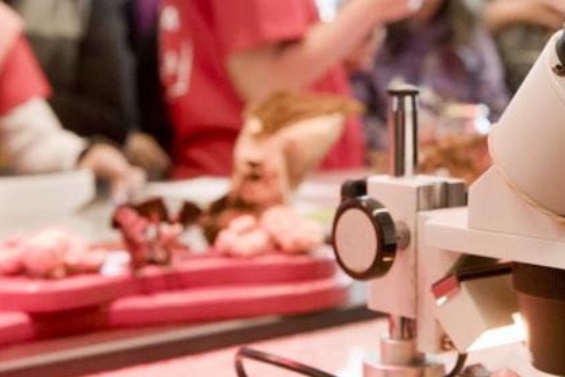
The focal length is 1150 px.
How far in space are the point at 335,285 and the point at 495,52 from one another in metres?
1.87

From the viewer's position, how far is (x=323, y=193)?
6.25 ft

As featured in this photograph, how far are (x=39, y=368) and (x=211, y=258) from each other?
0.92 ft

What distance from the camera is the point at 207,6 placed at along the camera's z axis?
2.25 m

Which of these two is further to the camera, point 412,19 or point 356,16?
point 412,19

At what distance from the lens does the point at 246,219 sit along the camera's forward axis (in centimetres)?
135

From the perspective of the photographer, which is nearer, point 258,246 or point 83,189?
point 258,246

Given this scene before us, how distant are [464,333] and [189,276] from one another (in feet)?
2.02

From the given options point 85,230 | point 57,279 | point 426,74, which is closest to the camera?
point 57,279

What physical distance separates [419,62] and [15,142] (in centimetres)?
108

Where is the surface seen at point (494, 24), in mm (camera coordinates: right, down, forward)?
(572, -442, 3051)

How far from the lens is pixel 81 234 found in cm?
166

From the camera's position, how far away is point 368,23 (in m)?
2.28

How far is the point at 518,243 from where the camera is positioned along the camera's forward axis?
595 mm

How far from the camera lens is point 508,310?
66 centimetres

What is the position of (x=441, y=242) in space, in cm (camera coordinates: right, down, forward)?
(9, 3, 66)

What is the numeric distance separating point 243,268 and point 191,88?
1.09 m

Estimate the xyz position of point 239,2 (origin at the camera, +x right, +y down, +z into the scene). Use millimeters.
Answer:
(-80, -350, 2152)

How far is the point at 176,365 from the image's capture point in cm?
111

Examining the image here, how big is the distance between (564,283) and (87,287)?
67 cm

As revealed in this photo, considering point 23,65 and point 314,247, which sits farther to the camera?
point 23,65

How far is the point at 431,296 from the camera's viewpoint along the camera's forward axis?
68 cm

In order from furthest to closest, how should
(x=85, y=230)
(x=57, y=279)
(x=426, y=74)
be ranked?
(x=426, y=74), (x=85, y=230), (x=57, y=279)
